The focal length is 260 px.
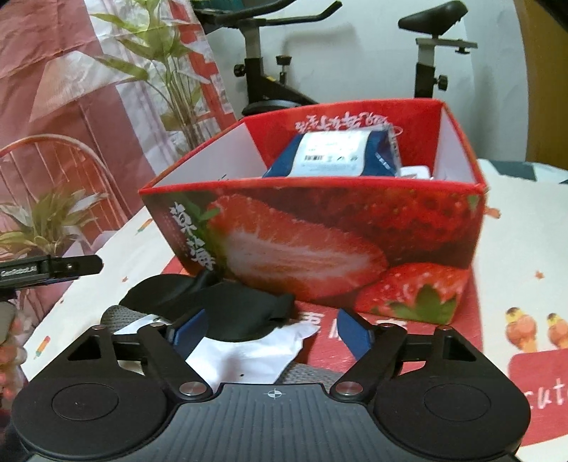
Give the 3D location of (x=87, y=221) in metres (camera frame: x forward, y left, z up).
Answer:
(0.458, 0.384, 0.056)

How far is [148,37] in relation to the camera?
47.9 centimetres

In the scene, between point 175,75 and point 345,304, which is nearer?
point 345,304

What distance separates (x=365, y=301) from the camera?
0.203 metres

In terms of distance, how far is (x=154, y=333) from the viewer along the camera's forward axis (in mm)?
84

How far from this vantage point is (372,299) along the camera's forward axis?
0.650 feet

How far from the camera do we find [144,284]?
315 mm

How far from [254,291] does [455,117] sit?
1138 mm

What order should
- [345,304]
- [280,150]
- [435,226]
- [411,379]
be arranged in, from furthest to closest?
[280,150] > [345,304] > [435,226] > [411,379]

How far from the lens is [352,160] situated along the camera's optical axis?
0.909 ft

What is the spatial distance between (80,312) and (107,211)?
0.815 feet

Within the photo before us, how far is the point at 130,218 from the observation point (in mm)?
562

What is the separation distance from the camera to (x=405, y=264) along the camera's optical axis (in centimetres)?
15.8

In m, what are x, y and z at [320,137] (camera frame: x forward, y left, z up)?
(0.311, -0.062, 0.141)

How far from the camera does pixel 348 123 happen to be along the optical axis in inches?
12.53

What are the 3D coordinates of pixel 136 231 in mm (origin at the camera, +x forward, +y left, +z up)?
(494, 275, 35)

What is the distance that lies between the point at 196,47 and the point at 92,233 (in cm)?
62.8

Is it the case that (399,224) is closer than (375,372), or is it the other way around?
(375,372)

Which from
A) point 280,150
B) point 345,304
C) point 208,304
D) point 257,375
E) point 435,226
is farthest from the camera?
point 280,150

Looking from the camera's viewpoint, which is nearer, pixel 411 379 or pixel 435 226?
pixel 411 379

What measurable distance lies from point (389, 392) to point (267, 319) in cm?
16.5

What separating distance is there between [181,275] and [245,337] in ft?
0.505

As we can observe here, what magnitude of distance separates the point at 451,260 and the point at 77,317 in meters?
0.482
